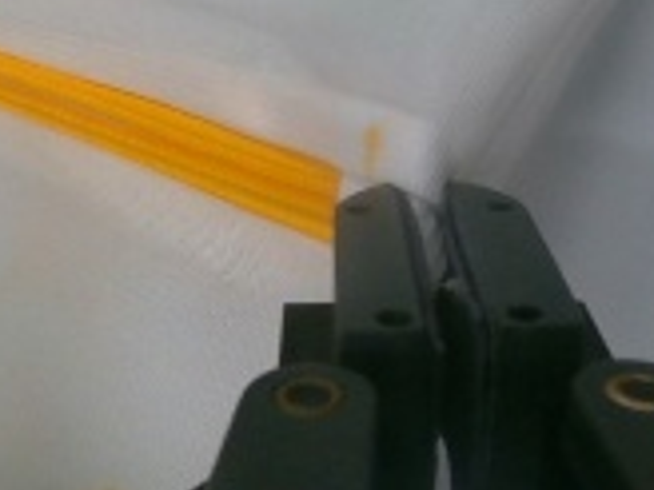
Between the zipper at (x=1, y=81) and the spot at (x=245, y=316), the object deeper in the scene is the zipper at (x=1, y=81).
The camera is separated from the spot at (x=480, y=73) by 15.4 cm.
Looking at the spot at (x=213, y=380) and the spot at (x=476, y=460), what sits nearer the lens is the spot at (x=476, y=460).
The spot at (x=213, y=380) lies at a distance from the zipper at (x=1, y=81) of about 9.6 cm.
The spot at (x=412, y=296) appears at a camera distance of 8.3 cm.
